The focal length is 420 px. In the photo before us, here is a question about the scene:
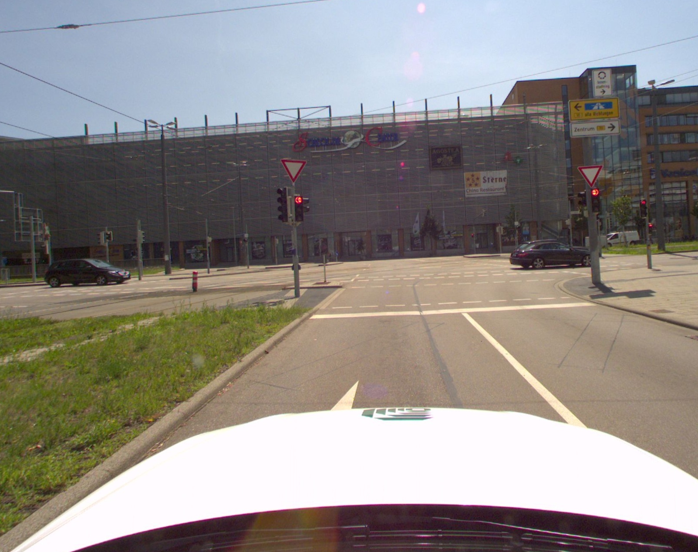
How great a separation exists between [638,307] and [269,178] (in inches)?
2656

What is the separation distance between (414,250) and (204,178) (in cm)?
3945

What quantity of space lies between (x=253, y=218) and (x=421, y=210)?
27924 mm

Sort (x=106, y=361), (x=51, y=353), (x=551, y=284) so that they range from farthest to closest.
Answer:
(x=551, y=284) > (x=51, y=353) > (x=106, y=361)

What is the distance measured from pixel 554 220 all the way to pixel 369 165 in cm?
3187

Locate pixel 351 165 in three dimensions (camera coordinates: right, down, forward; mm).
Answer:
(691, -17912, 68790)

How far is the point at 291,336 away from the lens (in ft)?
25.3

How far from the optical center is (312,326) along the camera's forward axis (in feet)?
28.4

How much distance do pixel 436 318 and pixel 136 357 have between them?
550 cm

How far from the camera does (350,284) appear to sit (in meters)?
17.7

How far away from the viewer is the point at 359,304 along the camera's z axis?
11682 millimetres

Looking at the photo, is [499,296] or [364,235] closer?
[499,296]

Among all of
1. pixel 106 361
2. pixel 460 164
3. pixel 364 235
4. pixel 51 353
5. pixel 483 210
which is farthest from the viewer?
pixel 364 235

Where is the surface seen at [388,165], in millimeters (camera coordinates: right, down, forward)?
(6981, -18618, 70640)

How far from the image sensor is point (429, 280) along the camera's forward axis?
59.0 ft

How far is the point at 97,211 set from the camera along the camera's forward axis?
250 feet

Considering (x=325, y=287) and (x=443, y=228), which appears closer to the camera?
(x=325, y=287)

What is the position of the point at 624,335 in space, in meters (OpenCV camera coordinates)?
(4.47, 0.95, 6.48)

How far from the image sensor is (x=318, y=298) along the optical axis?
13.4m

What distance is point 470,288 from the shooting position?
14.5 meters

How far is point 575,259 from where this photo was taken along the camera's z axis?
21.2 m

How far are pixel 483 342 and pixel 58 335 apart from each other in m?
7.92

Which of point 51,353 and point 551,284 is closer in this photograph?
point 51,353
